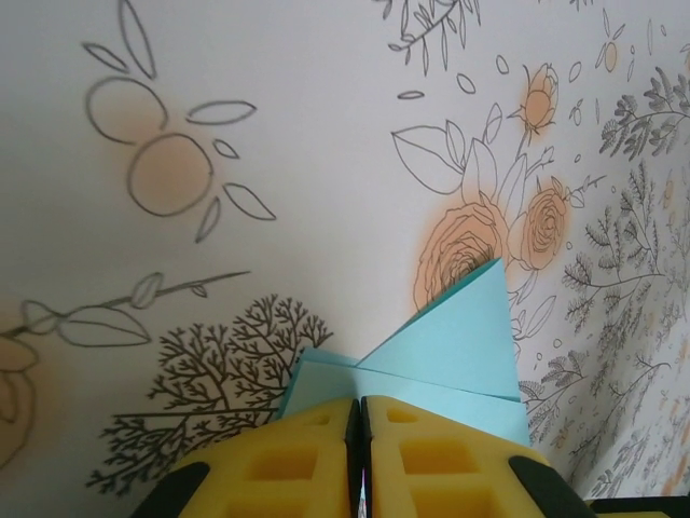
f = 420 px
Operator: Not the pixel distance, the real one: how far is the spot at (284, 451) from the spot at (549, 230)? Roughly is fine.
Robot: 11 centimeters
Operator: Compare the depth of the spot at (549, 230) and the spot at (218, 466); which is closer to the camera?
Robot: the spot at (218, 466)
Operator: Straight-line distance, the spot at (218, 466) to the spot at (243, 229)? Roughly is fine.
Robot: 4 centimeters
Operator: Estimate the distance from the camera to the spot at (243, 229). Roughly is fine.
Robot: 7 centimeters
